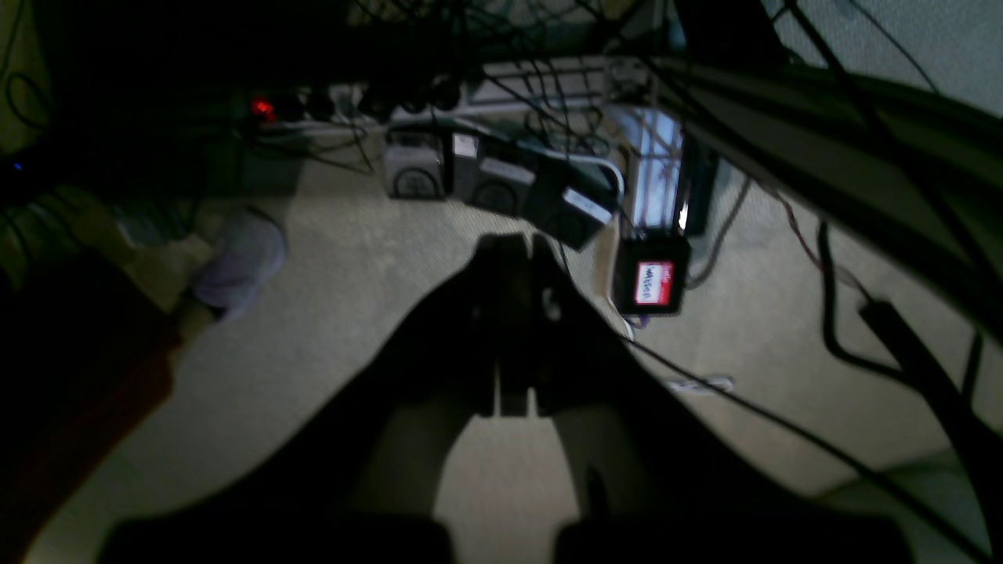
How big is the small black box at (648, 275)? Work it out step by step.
Physical size ≈ 9.5 cm
Edge pixels: (613, 275), (686, 275)
Size in pixels = 686 − 613 = 73 px
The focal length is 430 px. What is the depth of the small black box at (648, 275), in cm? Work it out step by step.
Depth = focal length × physical size / size in pixels = 430 × 9.5 / 73 = 56.0 cm
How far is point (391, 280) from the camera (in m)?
0.636
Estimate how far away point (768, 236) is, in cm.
63.7
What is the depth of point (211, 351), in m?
0.728
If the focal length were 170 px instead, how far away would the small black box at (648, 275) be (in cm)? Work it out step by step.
Depth = focal length × physical size / size in pixels = 170 × 9.5 / 73 = 22.1 cm
